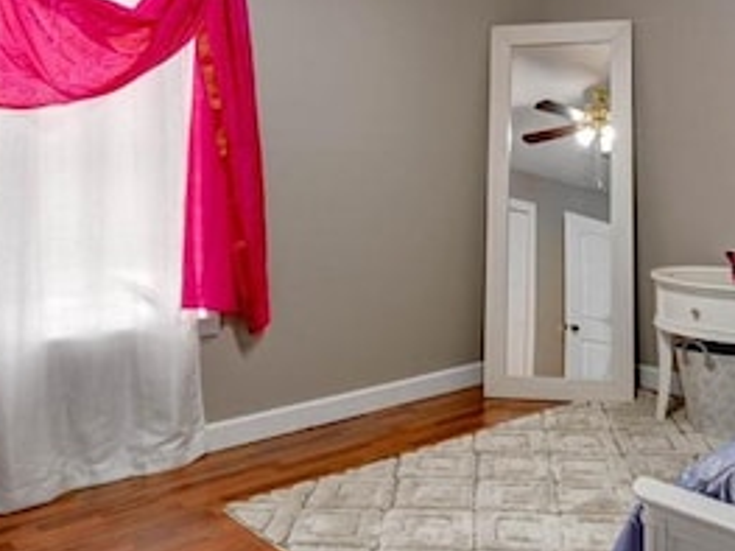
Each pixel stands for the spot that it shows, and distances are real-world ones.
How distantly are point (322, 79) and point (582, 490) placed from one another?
2.05m

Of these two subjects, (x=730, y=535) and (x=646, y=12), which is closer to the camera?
(x=730, y=535)

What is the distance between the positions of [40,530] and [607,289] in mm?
2657

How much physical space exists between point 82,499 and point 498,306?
207cm

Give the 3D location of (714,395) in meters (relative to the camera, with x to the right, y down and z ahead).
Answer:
(1.48, 0.50, 3.39)

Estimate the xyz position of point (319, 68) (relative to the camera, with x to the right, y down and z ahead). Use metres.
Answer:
(-0.20, -0.94, 3.65)

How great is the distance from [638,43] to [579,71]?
33cm

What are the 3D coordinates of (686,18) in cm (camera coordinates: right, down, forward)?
(156, -126, 374)

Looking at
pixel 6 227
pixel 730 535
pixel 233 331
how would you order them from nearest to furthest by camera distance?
pixel 730 535 < pixel 6 227 < pixel 233 331

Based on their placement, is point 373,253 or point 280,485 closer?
point 280,485

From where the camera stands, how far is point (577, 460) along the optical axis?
3240 mm

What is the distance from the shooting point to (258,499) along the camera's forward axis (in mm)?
3029

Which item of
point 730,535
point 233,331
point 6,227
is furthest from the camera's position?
point 233,331

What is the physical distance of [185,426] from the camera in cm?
341

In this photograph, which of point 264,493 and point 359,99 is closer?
point 264,493

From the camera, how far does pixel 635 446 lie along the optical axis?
132 inches

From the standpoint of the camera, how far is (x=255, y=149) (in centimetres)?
342

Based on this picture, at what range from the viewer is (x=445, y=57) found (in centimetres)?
403

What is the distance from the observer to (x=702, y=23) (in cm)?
368

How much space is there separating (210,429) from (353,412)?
0.71 m

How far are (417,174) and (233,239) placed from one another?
1.05m

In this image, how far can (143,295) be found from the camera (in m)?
3.25

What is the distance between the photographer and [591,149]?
4050mm
